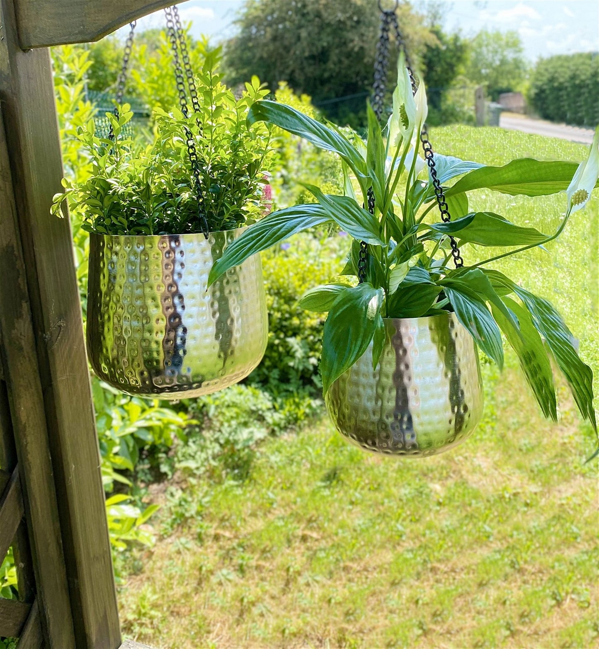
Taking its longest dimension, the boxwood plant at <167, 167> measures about 26.5 cm.
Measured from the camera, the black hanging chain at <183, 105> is 111.1 cm away.
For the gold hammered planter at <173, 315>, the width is 20.8 cm.
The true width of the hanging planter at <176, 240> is 24.2 cm.
